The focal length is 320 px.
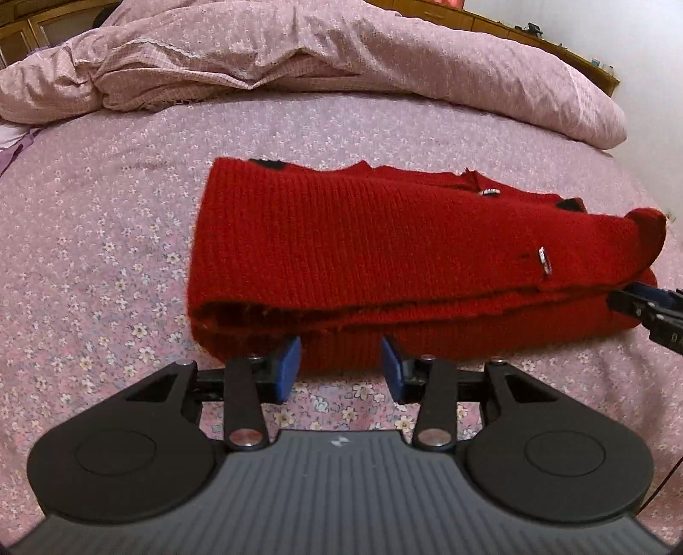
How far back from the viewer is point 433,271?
0.180 meters

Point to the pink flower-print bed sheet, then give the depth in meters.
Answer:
[107,256], 0.220 meters

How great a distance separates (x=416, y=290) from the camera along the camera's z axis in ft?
0.572

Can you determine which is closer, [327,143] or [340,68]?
[327,143]

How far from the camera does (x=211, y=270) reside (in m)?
0.149

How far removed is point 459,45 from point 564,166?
1.052 feet

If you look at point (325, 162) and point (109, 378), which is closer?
point (109, 378)

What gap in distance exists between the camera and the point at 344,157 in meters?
0.376

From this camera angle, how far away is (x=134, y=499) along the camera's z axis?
0.035 m

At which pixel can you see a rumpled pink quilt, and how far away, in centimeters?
[342,51], 46.6 centimeters

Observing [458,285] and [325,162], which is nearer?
[458,285]

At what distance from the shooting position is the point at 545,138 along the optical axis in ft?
1.881

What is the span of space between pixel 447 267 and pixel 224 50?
0.525 meters

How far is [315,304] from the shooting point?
6.23 inches

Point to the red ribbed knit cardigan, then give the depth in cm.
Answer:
(384, 248), 17.9 cm

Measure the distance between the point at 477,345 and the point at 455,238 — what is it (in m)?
0.070

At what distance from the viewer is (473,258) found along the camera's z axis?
0.187 metres

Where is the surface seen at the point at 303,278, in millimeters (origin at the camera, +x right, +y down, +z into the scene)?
(-19, 5, 163)

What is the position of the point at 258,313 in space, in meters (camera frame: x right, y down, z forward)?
(-0.042, 0.023, 0.156)

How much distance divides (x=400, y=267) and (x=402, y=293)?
0.60 inches
